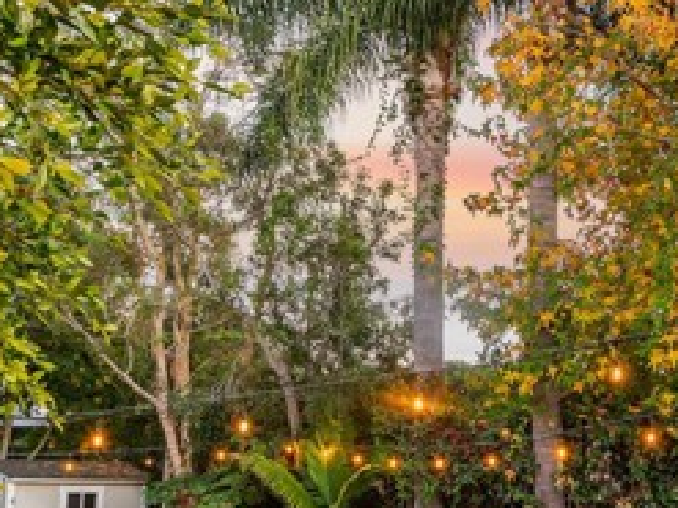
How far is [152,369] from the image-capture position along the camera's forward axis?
16.0 meters

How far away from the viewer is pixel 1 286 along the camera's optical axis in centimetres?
316

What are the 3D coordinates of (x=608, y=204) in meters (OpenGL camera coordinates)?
(2.73, 0.51, -9.90)

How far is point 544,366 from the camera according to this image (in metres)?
9.74

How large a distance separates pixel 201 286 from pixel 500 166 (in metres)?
5.75

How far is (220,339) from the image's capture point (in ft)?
48.5

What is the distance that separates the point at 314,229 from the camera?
14.0 meters

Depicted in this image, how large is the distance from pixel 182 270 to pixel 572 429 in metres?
6.27

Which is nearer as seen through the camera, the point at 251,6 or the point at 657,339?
the point at 657,339

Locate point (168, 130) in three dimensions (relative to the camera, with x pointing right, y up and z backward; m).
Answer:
(-0.48, 0.35, -2.75)

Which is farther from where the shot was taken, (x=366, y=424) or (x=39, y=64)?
(x=366, y=424)

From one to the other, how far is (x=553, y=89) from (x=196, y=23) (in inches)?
280

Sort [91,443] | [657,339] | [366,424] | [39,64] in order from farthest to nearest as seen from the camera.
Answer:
[91,443] → [366,424] → [657,339] → [39,64]

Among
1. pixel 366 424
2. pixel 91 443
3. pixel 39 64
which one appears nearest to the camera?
pixel 39 64

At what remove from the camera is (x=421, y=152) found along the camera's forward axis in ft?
40.7

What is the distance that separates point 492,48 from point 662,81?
1.74 m

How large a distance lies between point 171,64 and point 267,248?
11288mm

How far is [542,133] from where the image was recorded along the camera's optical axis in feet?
32.1

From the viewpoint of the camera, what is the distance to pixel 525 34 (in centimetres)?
969

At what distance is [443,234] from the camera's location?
12300 mm

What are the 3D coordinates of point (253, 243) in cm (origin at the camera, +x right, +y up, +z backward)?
(-122, 17, -1417)

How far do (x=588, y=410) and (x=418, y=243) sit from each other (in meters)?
2.89
